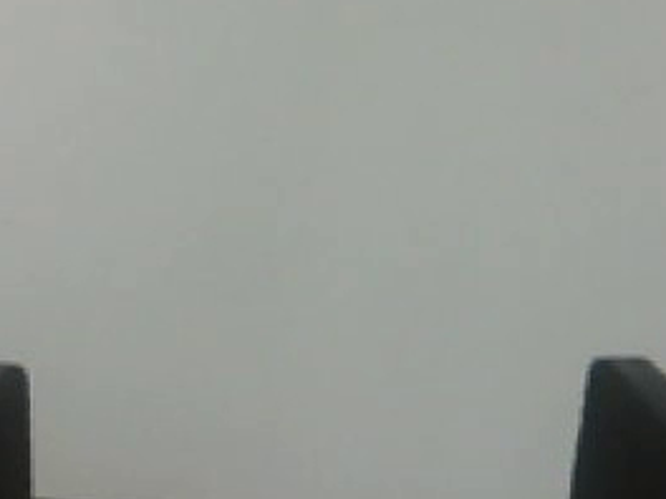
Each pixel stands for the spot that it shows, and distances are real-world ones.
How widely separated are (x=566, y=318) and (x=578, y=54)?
96 millimetres

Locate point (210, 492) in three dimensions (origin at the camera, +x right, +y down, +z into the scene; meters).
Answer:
(-0.039, 0.076, 0.409)

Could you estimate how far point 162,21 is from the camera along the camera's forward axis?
1.555 ft

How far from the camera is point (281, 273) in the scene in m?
0.43

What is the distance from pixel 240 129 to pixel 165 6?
0.210 ft

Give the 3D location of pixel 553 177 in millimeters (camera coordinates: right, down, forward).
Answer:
(74, -24, 426)

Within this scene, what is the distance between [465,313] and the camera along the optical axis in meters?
0.41

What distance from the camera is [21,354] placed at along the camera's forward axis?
0.44 metres

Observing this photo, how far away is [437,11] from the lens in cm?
45.6

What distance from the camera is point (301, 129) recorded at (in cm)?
44.8

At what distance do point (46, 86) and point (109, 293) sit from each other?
9.0 cm

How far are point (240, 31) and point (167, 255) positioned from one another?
0.09 meters

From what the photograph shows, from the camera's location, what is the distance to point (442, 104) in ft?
1.45

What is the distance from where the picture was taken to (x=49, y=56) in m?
0.48

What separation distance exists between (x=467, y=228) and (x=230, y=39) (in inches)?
4.62

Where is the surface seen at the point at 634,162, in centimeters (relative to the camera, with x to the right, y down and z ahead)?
(10.0, -2.9, 42.3)

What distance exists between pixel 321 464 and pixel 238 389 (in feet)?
0.12

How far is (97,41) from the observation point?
1.561 feet
